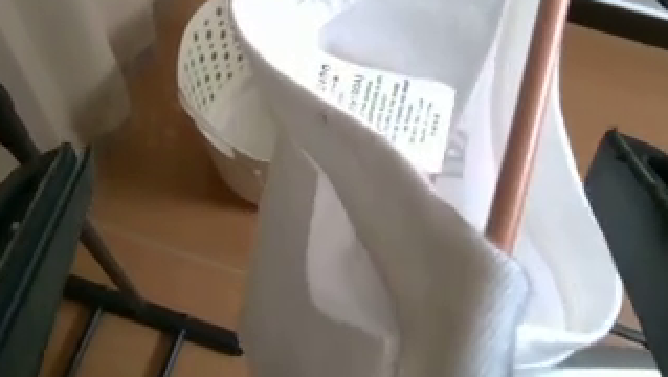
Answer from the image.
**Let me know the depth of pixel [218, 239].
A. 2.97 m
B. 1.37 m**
B. 1.37 m

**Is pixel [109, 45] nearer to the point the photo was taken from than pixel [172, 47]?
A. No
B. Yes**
B. Yes

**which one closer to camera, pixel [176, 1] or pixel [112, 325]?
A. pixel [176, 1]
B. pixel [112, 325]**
B. pixel [112, 325]

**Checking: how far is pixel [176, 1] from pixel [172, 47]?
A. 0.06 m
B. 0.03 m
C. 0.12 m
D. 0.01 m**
C. 0.12 m

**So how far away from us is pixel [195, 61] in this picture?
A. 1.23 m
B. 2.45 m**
A. 1.23 m

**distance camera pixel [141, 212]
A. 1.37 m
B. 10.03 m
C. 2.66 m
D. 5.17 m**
A. 1.37 m

